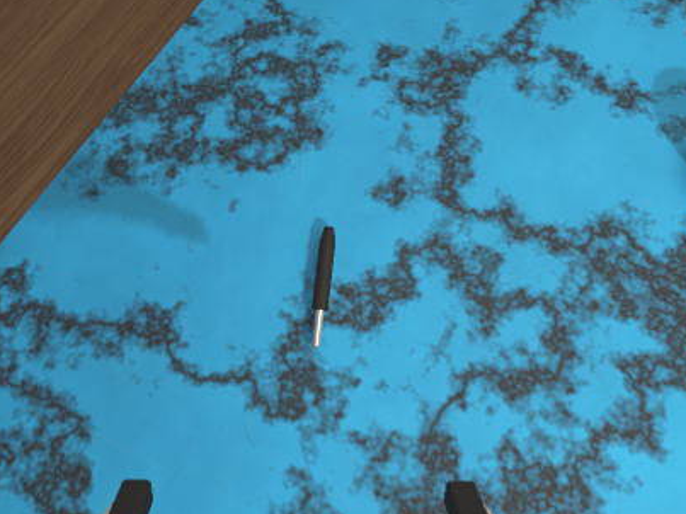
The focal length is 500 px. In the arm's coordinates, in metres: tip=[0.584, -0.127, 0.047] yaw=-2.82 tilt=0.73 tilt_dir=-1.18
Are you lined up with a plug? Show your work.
Plug: at (322, 281)
Spot straight below the gripper: (311, 468)
Error right in the image ≈ 0.005 m
Error up in the image ≈ 0.083 m
Image right, in the arm's axes = (cos(yaw), sin(yaw)) = (cos(-2.82), sin(-2.82)) = (-0.949, -0.316)
Image up, in the arm's axes = (-sin(yaw), cos(yaw)) = (0.316, -0.949)
Move = error right * image right + error up * image up = 0.005 * (-0.949, -0.316) + 0.083 * (0.316, -0.949) = (0.021, -0.080) m
Target = tip + move = (0.584, -0.127) + (0.021, -0.080) = (0.605, -0.207) m
Length of the move = sqrt(0.021^2 + (-0.080)^2) = 0.083 m
Lined up (within 0.02 m)? 0.083 >= 0.02, so no
